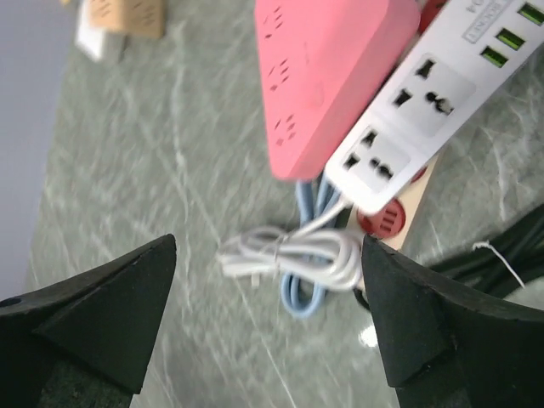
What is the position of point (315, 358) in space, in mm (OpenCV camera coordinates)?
(40, 169, 361)

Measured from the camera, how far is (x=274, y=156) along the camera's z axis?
24.6 cm

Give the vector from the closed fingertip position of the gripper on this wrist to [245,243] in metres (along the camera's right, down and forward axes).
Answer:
(-0.027, 0.022, 0.179)

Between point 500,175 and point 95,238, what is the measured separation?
0.590m

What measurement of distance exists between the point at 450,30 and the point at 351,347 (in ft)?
0.932

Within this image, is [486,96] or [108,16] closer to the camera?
[486,96]

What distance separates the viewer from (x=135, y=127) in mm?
439

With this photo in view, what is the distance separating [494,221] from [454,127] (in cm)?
9.7

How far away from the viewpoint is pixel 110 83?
1.472 ft

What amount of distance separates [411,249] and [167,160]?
0.304 m

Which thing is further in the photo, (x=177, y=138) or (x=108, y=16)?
(x=177, y=138)

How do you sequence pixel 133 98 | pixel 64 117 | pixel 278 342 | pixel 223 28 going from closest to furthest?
pixel 223 28 → pixel 278 342 → pixel 133 98 → pixel 64 117

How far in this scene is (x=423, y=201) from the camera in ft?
0.815

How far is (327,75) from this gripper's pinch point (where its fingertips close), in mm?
112

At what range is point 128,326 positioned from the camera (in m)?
0.106

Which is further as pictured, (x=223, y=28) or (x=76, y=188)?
(x=76, y=188)

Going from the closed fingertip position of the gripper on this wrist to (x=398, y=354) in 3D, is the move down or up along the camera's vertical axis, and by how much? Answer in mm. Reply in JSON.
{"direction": "down", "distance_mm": 28}

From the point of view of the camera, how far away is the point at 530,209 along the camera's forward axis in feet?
0.734

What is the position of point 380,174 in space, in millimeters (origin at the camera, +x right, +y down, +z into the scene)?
(64, -18, 211)

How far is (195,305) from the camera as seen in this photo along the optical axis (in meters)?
0.458

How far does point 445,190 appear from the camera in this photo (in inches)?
9.85

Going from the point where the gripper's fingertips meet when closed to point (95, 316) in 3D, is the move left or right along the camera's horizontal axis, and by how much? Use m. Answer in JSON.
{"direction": "left", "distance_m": 0.043}

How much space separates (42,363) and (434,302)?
0.087 meters

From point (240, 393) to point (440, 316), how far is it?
0.452 metres

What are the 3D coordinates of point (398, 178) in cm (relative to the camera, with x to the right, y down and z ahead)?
(7.4, -1.5, 20.5)

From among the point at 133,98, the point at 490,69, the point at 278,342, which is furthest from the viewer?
the point at 133,98

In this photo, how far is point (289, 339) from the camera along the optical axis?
376 millimetres
